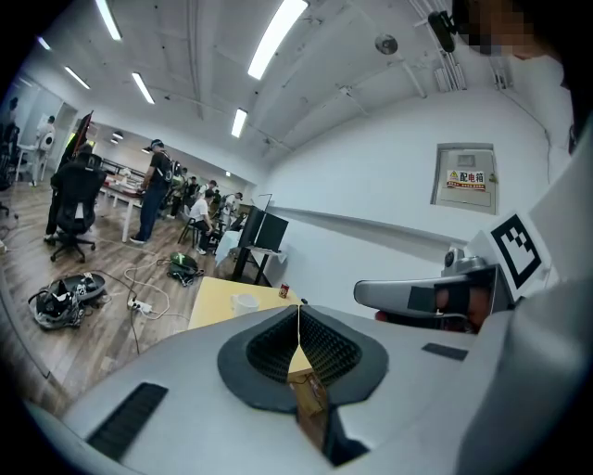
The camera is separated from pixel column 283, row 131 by 298 cm.
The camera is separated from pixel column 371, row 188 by 120 cm.
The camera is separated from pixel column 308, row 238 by 196 cm.
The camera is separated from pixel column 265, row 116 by 261 cm.
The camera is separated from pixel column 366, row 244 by 123 cm.
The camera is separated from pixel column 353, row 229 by 139 cm.
